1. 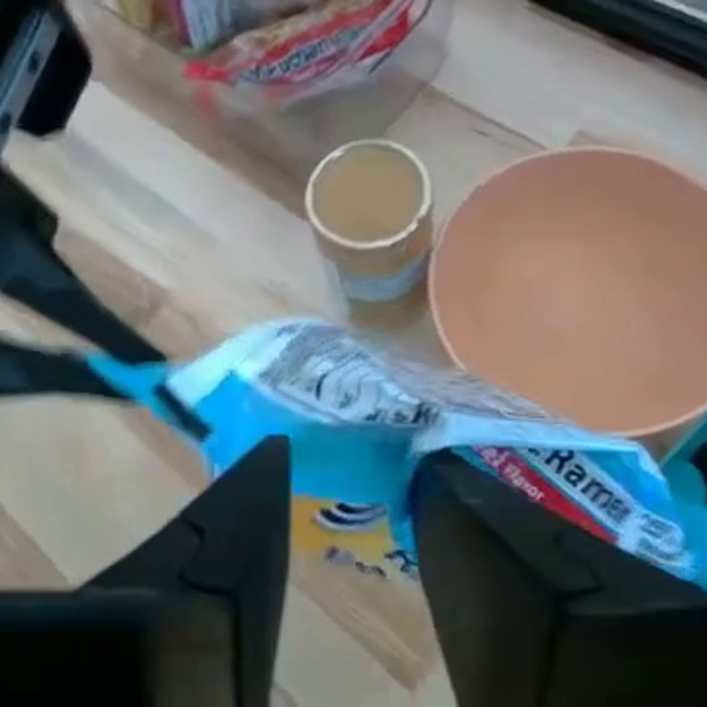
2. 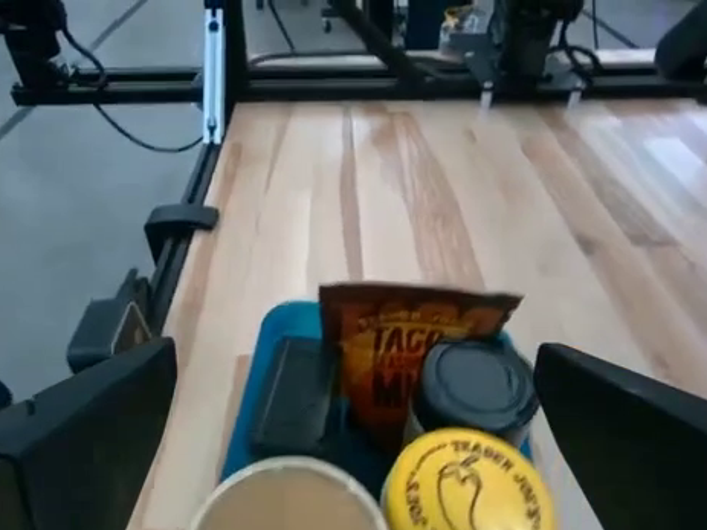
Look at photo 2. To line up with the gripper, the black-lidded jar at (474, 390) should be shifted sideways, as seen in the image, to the left.
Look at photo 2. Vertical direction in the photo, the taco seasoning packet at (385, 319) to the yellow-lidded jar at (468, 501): down.
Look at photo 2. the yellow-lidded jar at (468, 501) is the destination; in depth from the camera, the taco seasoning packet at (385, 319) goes closer
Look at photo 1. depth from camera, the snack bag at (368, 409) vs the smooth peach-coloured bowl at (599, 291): closer
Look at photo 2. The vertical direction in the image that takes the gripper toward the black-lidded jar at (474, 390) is down.
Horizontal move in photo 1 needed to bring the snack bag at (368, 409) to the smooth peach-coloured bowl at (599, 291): right.
